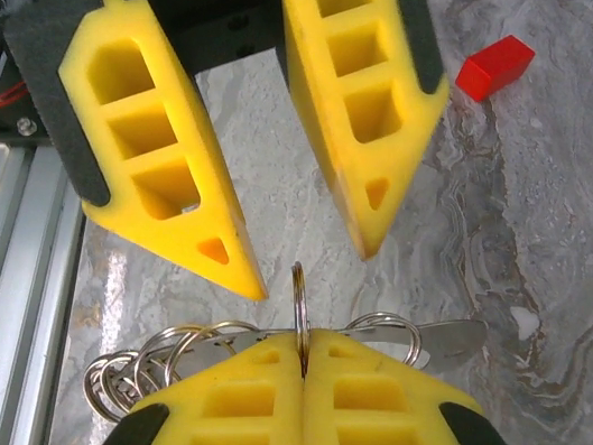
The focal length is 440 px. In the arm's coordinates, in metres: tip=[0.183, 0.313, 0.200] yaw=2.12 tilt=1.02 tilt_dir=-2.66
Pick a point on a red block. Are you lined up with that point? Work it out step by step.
Red block: pixel (500, 63)
Spot straight below the gripper: (272, 426)
Offset right in the picture ≈ 0.187 m
Offset up in the picture ≈ 0.268 m
Picture right, in the arm's axes = (cos(yaw), sin(yaw)) = (cos(2.12), sin(2.12)) = (-0.522, 0.853)
Picture up, in the arm's axes = (-sin(yaw), cos(yaw)) = (-0.853, -0.522)
Move = offset right × picture right + offset up × picture up = 0.187 × (-0.522, 0.853) + 0.268 × (-0.853, -0.522) = (-0.326, 0.020) m
Goal = tip + move = (0.183, 0.313) + (-0.326, 0.020) = (-0.143, 0.333) m
Distance to move = √((-0.326)² + 0.020²) = 0.327 m
Lined up (within 0.02 m)? 0.327 ≥ 0.02, so no
